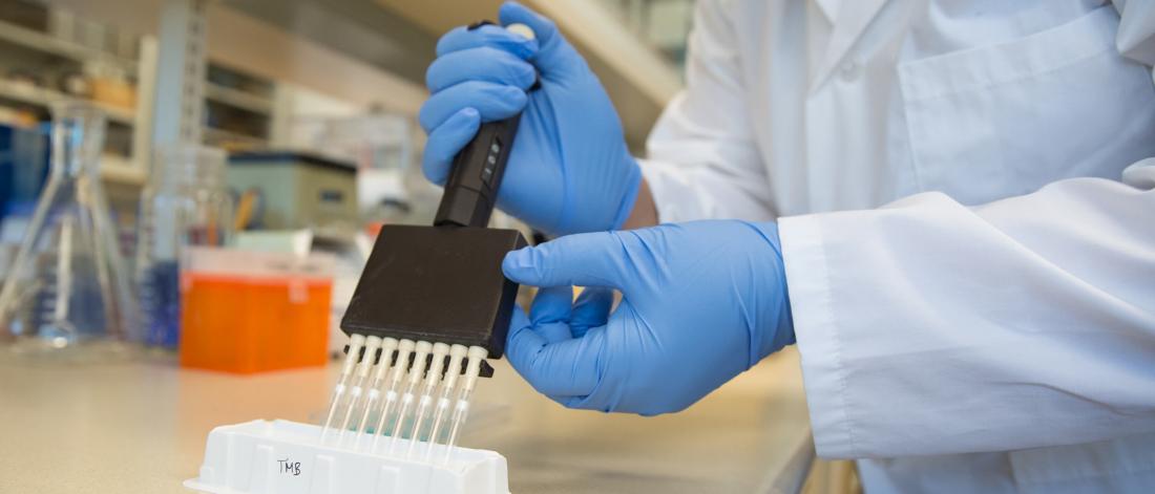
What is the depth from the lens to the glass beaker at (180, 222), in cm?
113.1
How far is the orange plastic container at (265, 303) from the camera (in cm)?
96.5
